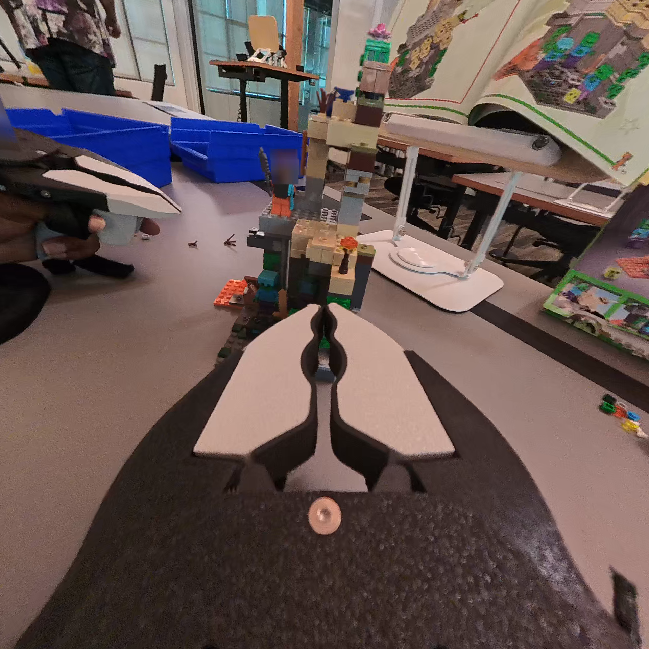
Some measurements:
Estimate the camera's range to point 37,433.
I'd estimate 16.3 centimetres.
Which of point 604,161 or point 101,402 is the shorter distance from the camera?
Going with point 101,402.
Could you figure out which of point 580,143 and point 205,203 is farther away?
Point 205,203 is deeper.
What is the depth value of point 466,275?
39.4 centimetres, roughly.
